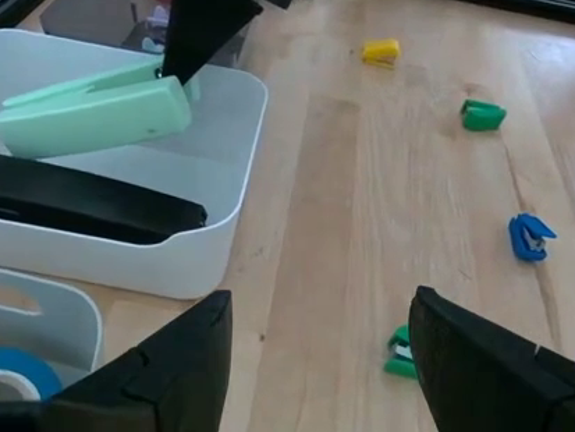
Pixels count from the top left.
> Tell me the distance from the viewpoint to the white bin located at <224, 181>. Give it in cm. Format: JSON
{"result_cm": 34.2}
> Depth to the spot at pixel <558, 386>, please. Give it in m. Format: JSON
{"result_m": 0.062}
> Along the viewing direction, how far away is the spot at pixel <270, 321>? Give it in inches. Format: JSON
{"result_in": 10.8}
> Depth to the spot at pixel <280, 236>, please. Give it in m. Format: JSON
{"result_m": 0.319}
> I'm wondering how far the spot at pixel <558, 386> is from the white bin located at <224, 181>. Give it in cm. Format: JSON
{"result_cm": 29.7}
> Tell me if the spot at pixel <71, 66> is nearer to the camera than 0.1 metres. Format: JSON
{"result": false}
